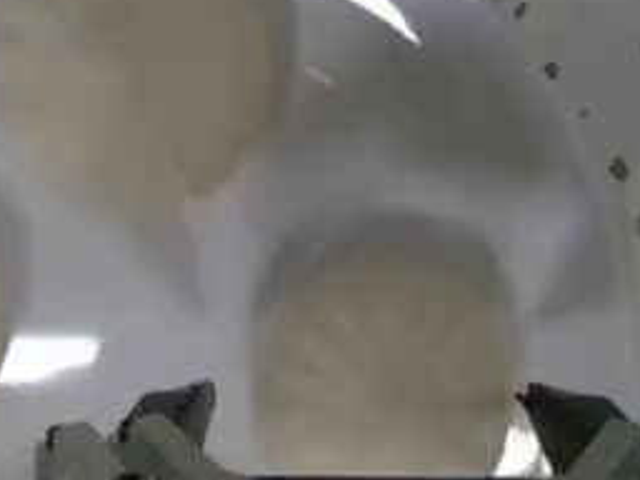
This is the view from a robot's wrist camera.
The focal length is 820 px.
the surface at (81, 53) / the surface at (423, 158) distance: 10.6 centimeters
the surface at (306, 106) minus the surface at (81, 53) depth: 3.5 centimeters
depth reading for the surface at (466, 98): 24.8 centimeters
